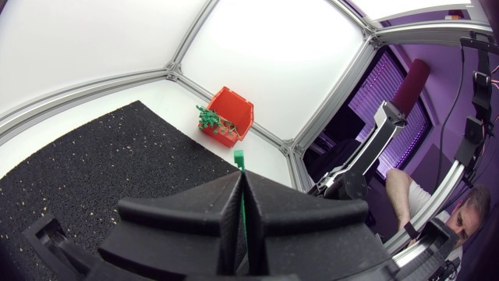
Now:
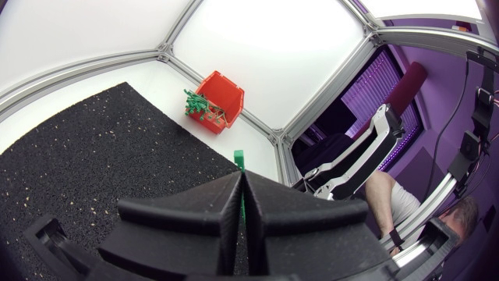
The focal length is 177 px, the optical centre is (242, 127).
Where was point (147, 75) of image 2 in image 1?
[158, 93]
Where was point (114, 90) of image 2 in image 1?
[128, 109]
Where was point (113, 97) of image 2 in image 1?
[127, 114]
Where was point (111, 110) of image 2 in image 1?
[126, 127]
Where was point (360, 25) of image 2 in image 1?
[359, 29]
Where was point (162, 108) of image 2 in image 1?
[175, 124]
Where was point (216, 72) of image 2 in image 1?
[225, 88]
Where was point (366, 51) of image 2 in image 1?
[367, 55]
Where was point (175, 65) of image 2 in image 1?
[184, 84]
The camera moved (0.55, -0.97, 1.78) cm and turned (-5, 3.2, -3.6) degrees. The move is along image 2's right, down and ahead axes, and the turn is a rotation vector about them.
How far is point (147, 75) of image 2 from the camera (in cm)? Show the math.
Same point in image 1: (158, 93)
Lens distortion: too large to triangulate
Depth by eye ≈ 54.3 cm
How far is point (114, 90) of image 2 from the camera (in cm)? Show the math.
Same point in image 1: (128, 109)
Lens distortion: too large to triangulate
Depth by eye ≈ 35.6 cm
